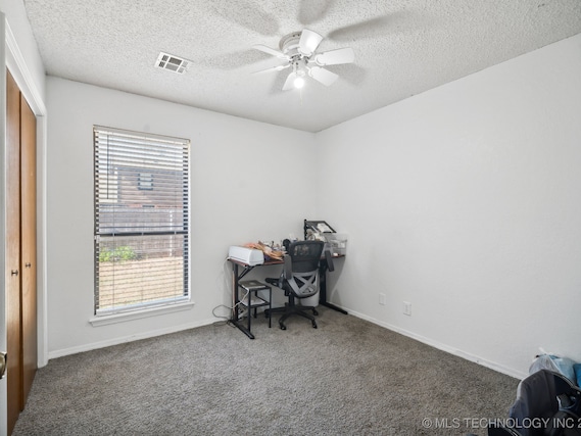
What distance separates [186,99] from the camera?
3.13m

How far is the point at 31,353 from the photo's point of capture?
211cm

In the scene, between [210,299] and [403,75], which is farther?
[210,299]

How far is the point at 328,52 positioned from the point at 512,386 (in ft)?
9.26

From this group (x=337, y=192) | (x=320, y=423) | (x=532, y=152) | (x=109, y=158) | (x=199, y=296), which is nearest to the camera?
(x=320, y=423)

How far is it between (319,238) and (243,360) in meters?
1.88

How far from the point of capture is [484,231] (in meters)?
2.60

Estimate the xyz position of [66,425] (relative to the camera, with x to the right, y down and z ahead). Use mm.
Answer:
(-1387, 1285, 1751)

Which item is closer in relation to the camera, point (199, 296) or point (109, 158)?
point (109, 158)

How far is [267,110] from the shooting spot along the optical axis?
11.5ft

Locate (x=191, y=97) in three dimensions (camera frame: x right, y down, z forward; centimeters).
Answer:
(-107, -130, 309)

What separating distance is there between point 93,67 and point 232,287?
2634mm

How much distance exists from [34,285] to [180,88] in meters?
2.14

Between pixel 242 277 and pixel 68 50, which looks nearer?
pixel 68 50

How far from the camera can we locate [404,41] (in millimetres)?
2163

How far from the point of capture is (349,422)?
186 cm

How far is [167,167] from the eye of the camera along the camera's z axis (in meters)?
3.20

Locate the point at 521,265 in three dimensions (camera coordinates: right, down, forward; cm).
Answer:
(185, 38, 239)

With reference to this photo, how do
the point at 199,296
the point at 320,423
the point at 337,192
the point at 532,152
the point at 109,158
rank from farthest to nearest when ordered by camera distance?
the point at 337,192, the point at 199,296, the point at 109,158, the point at 532,152, the point at 320,423

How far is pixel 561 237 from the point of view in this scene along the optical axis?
219cm

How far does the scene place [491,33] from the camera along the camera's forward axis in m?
2.08

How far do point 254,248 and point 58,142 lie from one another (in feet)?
7.08

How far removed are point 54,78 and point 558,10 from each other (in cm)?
387
